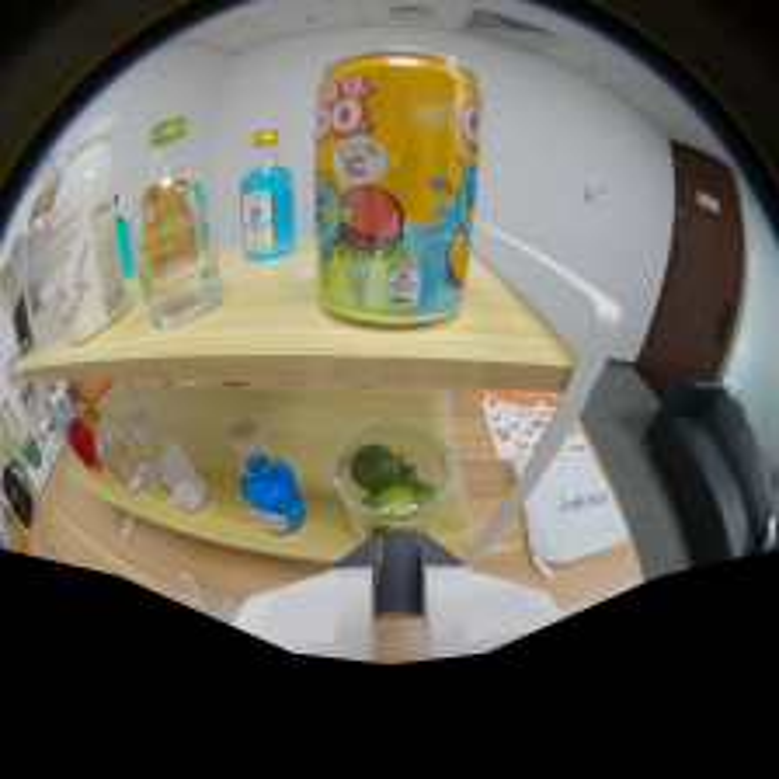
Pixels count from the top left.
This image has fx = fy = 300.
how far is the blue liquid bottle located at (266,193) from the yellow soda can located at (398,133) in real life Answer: ~5.3 inches
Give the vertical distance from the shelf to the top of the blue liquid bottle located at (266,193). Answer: ~3.2 inches
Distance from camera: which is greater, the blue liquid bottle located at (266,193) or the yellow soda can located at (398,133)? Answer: the blue liquid bottle
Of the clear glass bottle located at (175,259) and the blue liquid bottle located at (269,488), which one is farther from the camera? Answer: the blue liquid bottle
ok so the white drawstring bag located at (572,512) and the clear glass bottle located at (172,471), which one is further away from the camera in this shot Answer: the white drawstring bag
